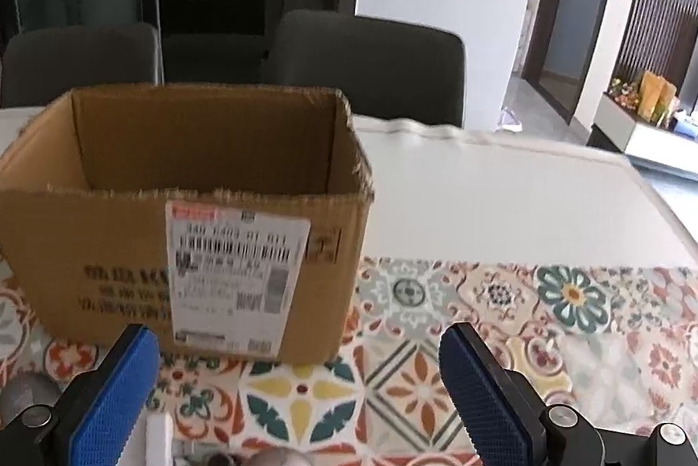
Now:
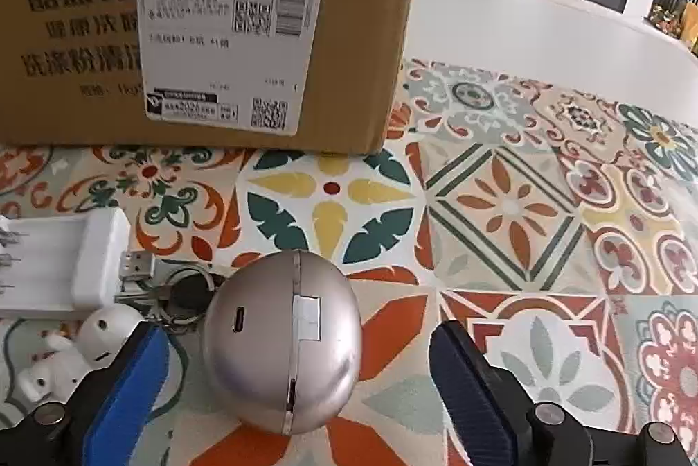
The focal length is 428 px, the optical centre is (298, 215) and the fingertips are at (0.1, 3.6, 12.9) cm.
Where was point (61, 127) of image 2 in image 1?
[107, 338]
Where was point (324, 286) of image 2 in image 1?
out of view
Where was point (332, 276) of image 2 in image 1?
[303, 462]
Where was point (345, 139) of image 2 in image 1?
[310, 357]
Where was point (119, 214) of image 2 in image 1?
[167, 418]
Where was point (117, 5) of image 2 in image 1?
[155, 287]
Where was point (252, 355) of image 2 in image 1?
out of view
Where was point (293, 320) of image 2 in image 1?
out of view
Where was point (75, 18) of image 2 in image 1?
[123, 288]
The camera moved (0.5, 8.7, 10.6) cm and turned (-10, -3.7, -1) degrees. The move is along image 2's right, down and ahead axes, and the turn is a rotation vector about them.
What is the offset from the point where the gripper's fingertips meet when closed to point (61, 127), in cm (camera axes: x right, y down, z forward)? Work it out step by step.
In image 1: (107, 338)
Lens distortion: too large to triangulate
Estimated depth ≈ 20.7 cm
Right of the camera ≈ -13.1 cm
Down from the camera ≈ -4.9 cm
From the fingertips = (right, down, depth) - fingertips = (-13.1, -4.9, 20.7) - (0.1, 3.6, 12.9) = (-13.2, -8.5, 7.8) cm
Between the fingers? no
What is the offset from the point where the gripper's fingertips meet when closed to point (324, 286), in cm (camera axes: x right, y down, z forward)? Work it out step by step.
In image 1: out of view, so can't triangulate
Estimated depth ≈ 13.6 cm
Right of the camera = (x - centre x) * depth / focal length = (324 - 298) * 13.6 / 428 = 0.8 cm
Down from the camera = (y - centre y) * depth / focal length = (286 - 215) * 13.6 / 428 = 2.3 cm
From the fingertips = (right, down, depth) - fingertips = (0.8, 2.3, 13.6) - (0.1, 3.6, 12.9) = (0.7, -1.3, 0.7) cm
Between the fingers? maybe
